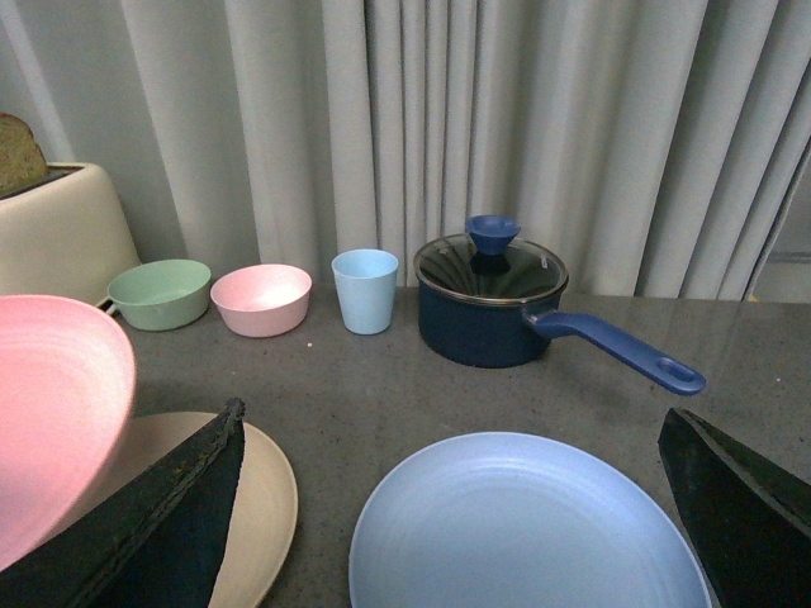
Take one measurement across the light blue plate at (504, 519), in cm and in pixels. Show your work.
Real size ≈ 22.0 cm
Opposite edges: (359, 520), (669, 520)
Size in the image = 669 - 359 = 310 px
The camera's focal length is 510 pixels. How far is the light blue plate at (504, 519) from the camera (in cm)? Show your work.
Depth = focal length × real size / size in the image = 510 × 22.0 / 310 = 36.2 cm
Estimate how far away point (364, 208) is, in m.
0.656
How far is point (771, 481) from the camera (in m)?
0.075
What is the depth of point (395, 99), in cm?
58.5
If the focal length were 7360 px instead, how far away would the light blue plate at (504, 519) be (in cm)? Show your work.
Depth = focal length × real size / size in the image = 7360 × 22.0 / 310 = 522.3 cm
